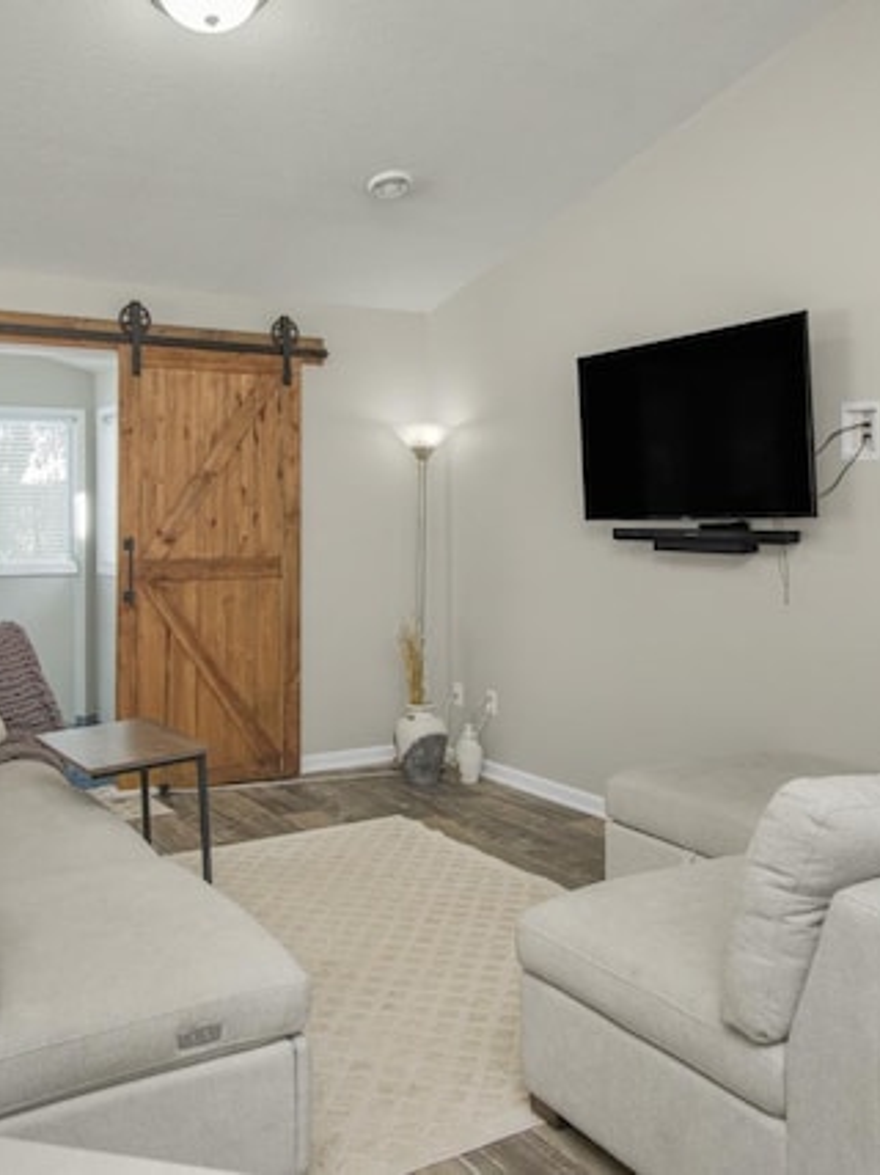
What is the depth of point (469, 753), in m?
5.451
